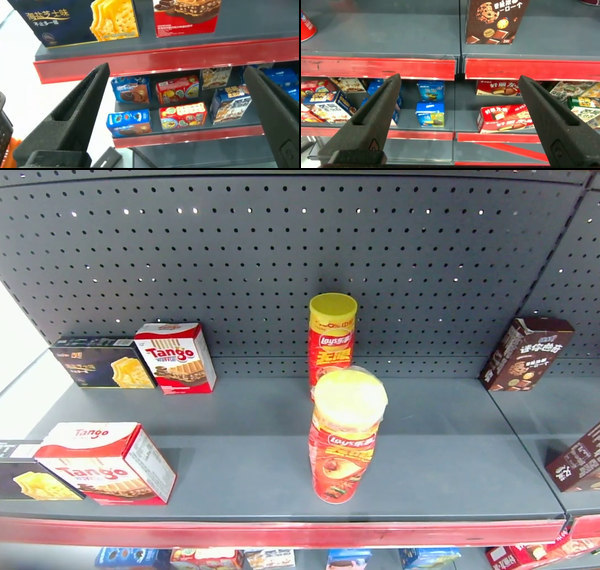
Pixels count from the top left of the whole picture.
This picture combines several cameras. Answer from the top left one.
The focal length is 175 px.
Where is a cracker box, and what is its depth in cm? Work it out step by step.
Position in the image: (81, 12)
Opposite edges: (20, 15), (134, 15)
Size in pixels = 134 − 20 = 114 px
True size ≈ 15.8 cm
Depth = focal length × true size ÷ size in pixels = 175 × 15.8 ÷ 114 = 24.3 cm
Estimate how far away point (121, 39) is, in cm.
28.4
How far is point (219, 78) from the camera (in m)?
0.632
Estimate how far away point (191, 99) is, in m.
0.649
